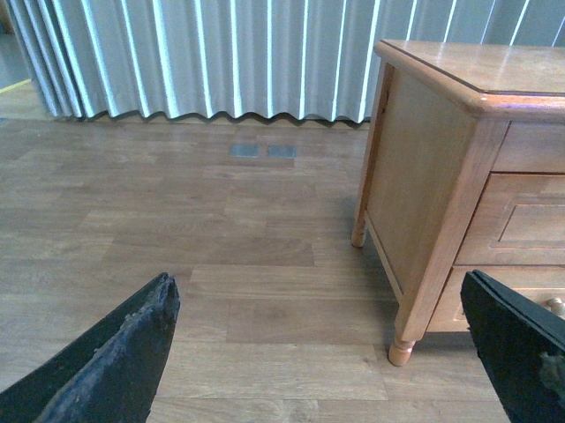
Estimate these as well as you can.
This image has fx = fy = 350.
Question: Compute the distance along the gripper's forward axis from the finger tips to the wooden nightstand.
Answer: about 0.323 meters

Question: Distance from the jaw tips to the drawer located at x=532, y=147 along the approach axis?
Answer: about 0.319 meters

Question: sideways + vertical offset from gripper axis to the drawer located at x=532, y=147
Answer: 0.287 meters to the right; 0.070 meters down

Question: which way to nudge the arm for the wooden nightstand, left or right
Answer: right

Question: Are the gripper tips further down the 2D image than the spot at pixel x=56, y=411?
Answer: no

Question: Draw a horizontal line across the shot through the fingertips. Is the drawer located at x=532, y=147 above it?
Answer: yes

